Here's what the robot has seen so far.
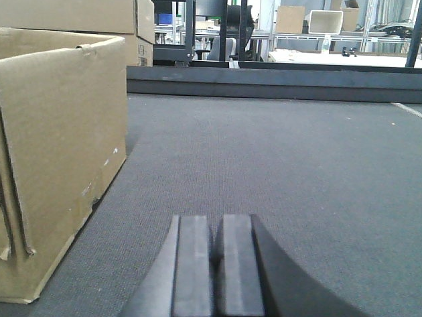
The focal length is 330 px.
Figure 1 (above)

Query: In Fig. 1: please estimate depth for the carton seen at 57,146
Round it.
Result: 29 cm
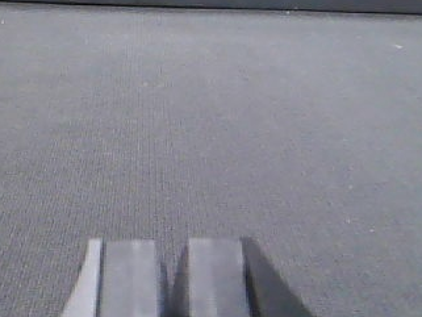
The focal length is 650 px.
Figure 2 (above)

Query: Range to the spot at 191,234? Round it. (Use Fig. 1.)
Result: 10 cm
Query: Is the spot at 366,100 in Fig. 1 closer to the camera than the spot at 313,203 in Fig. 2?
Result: no
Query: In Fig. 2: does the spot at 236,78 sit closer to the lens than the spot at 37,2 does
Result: yes
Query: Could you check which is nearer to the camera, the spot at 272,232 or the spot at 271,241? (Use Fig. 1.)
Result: the spot at 271,241
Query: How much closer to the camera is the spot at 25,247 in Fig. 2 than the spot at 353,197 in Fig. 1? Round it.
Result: 7 cm
